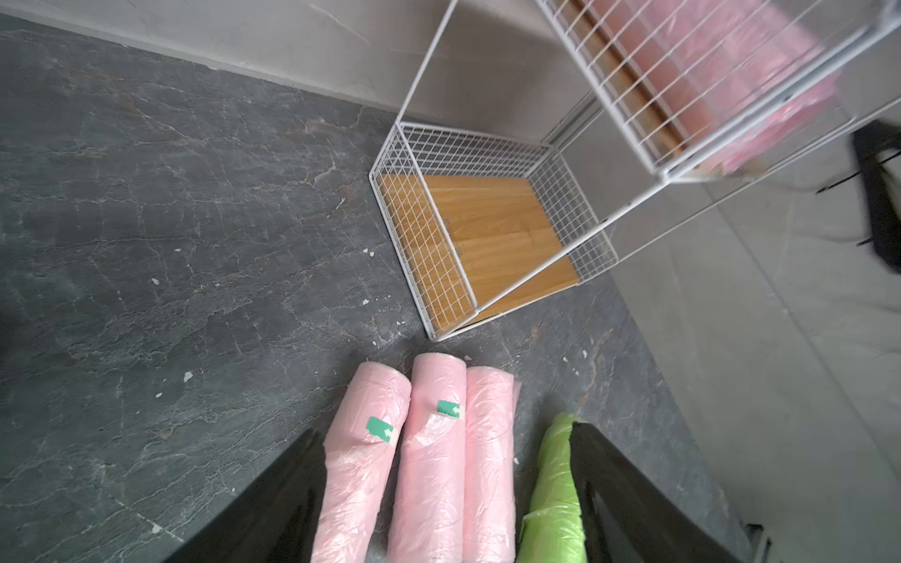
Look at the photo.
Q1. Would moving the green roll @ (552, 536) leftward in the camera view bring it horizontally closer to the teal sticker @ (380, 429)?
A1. yes

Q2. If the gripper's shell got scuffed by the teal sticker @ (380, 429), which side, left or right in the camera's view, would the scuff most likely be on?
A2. left

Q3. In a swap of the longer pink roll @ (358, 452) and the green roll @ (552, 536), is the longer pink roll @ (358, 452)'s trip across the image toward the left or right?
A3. right

